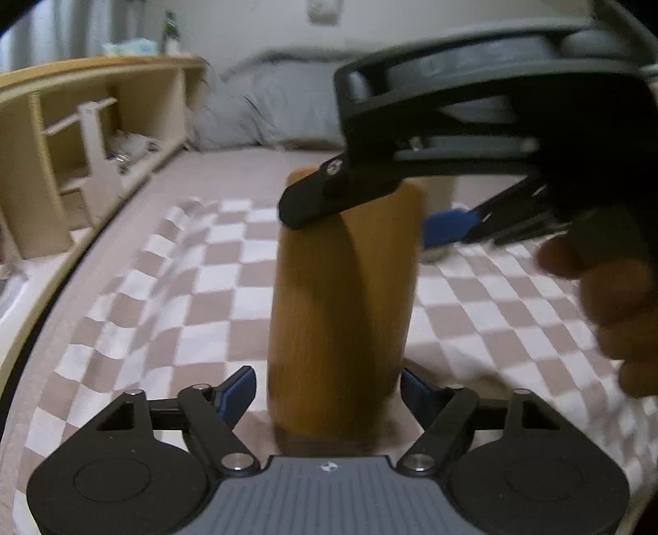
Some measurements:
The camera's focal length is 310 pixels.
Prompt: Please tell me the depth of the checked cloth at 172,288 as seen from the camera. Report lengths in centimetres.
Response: 26.6

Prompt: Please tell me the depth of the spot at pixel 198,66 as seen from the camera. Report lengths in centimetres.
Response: 82.7

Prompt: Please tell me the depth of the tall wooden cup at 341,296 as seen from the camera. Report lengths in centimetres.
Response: 11.4

